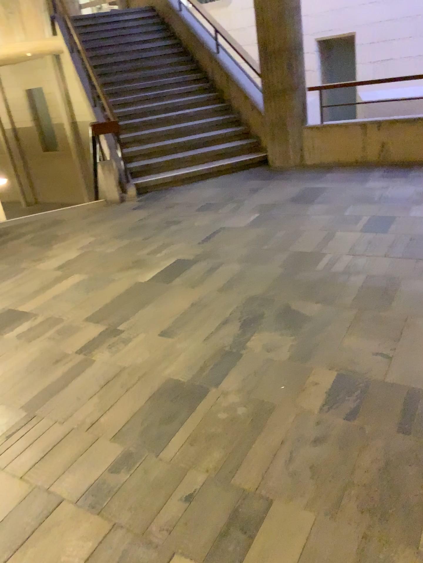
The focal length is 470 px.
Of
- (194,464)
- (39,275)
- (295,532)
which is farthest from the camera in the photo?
(39,275)

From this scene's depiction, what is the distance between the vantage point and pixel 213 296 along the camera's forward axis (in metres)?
3.09

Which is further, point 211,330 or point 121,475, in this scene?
point 211,330

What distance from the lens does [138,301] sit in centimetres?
319

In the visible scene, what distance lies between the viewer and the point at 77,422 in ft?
6.99

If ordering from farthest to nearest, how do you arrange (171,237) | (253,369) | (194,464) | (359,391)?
(171,237) → (253,369) → (359,391) → (194,464)

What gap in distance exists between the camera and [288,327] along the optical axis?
261cm

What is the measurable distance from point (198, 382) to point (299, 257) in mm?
1548

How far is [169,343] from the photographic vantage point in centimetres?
265

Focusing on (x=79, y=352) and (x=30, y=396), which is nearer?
(x=30, y=396)

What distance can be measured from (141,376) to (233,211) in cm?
266

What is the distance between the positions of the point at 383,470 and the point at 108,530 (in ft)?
3.21

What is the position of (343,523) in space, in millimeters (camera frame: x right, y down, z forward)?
(425, 793, 1493)

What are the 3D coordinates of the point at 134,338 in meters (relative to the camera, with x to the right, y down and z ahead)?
(-0.45, 0.37, 2.75)

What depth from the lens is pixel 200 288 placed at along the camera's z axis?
128 inches

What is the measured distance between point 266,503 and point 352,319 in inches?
50.3

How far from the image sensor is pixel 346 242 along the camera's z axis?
11.9 ft

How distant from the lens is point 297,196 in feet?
16.0

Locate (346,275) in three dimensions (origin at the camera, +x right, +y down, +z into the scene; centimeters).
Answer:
(90, 0, 311)

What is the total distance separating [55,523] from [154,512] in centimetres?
36

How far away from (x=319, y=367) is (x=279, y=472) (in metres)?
0.67

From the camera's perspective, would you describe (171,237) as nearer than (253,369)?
No

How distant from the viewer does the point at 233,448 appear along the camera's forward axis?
1.85 m
